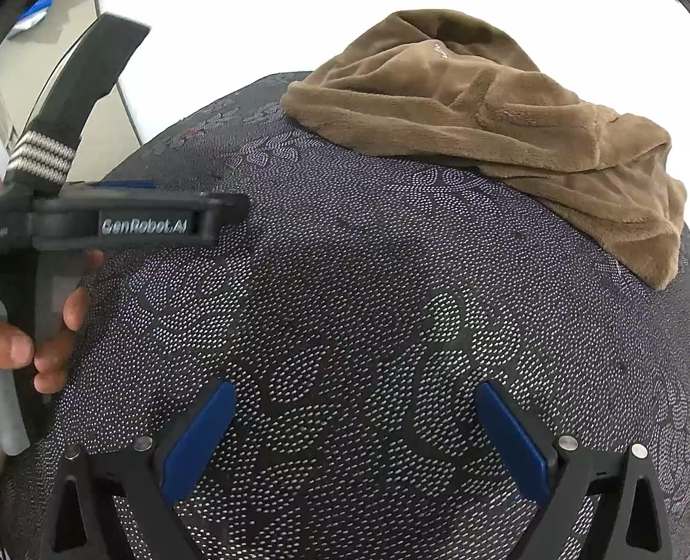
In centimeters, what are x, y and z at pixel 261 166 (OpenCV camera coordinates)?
(-6.8, -9.2, 22.0)

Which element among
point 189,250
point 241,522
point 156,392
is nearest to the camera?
point 241,522

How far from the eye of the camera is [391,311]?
0.136 meters

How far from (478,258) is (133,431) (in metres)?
0.204

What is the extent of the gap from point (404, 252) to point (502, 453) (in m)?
0.111

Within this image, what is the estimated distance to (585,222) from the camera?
161 millimetres

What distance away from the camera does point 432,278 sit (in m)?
0.146

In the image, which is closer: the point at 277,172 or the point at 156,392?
the point at 156,392

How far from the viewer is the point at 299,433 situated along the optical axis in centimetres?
10.4

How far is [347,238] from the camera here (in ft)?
0.543

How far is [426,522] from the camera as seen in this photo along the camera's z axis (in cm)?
7.9

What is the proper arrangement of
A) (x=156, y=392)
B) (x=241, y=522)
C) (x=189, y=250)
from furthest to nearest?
(x=189, y=250)
(x=156, y=392)
(x=241, y=522)

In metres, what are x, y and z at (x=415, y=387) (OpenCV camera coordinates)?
(0.029, 0.044, 0.114)

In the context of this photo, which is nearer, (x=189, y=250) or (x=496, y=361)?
(x=496, y=361)

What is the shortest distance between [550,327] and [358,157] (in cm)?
18.3

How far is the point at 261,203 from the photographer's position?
0.190 meters

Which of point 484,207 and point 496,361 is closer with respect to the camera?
point 496,361

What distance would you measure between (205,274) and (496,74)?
0.884ft

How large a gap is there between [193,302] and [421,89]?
0.900 ft

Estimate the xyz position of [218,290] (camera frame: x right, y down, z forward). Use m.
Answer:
(-0.068, 0.005, 0.148)

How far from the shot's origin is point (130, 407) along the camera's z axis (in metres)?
0.108

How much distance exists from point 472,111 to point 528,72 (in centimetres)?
6.5

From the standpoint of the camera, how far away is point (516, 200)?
18.4 cm
